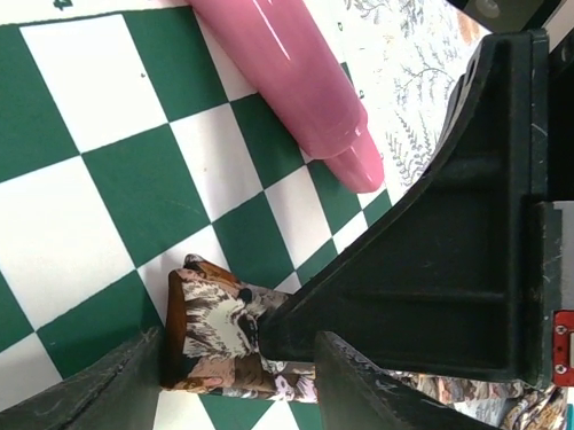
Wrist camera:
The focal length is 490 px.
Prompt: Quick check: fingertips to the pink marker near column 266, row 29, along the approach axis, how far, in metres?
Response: 0.101 m or so.

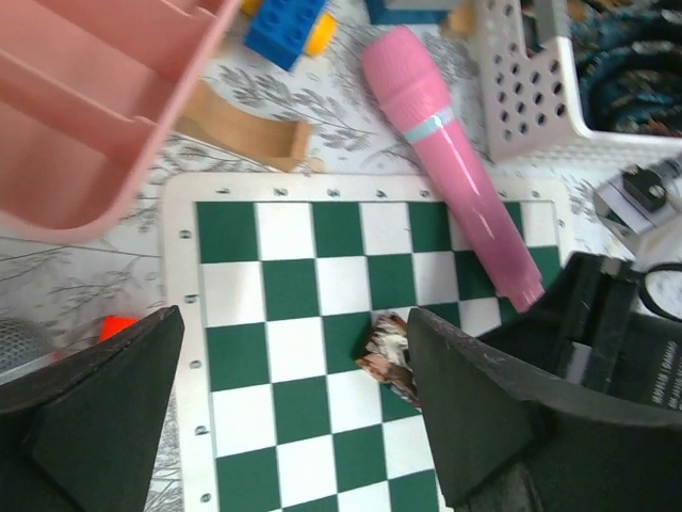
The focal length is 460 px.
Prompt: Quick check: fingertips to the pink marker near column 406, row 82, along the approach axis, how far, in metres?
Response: 0.193 m or so.

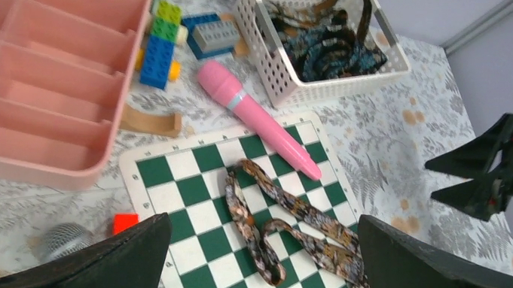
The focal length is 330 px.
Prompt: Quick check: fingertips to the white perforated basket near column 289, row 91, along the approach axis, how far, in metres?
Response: 0.324 m or so.

